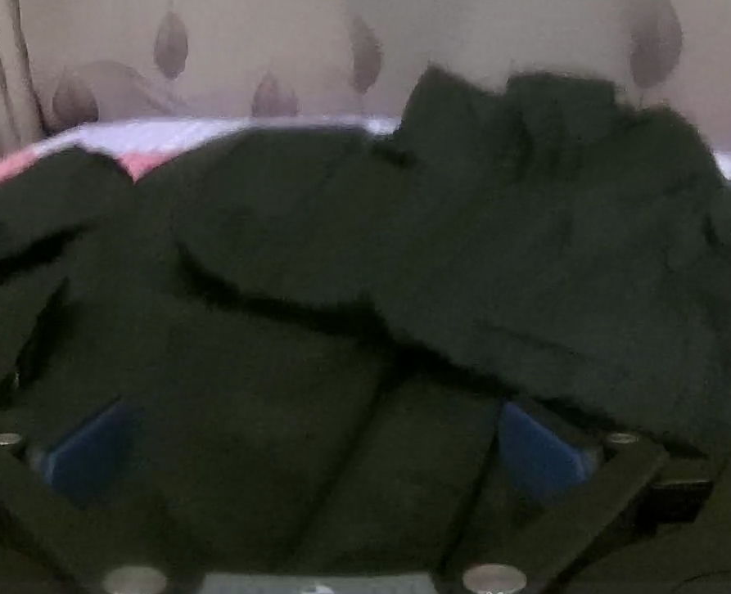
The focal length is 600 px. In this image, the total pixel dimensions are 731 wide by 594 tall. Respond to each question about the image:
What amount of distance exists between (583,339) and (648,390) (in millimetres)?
30

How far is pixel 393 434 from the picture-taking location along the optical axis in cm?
18.7

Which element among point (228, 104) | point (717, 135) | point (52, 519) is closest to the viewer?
point (52, 519)

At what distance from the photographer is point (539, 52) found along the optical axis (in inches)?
18.29

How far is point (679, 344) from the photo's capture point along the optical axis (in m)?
0.19

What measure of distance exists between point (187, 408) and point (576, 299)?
5.59 inches

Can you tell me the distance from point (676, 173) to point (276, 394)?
272 millimetres

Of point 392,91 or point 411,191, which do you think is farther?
point 392,91

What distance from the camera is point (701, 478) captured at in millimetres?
80

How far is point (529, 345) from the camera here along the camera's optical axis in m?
0.20

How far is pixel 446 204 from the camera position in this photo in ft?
1.07

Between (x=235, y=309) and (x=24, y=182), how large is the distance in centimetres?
21.3

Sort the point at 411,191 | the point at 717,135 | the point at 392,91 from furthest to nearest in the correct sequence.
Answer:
the point at 392,91 → the point at 717,135 → the point at 411,191

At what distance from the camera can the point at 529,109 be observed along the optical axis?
0.41 meters

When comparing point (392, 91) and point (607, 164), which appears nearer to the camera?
point (607, 164)

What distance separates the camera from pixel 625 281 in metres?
0.23

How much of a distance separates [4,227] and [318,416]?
24.2 centimetres

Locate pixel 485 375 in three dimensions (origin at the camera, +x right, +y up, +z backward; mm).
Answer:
(39, -26, -196)

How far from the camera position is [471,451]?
0.18 meters

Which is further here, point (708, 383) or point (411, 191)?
point (411, 191)

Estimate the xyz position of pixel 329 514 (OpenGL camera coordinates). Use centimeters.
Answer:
(-0.9, -6.0, -16.1)

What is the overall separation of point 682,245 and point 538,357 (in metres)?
0.12

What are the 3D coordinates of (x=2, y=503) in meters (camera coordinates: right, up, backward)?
(-0.046, -0.028, -0.065)
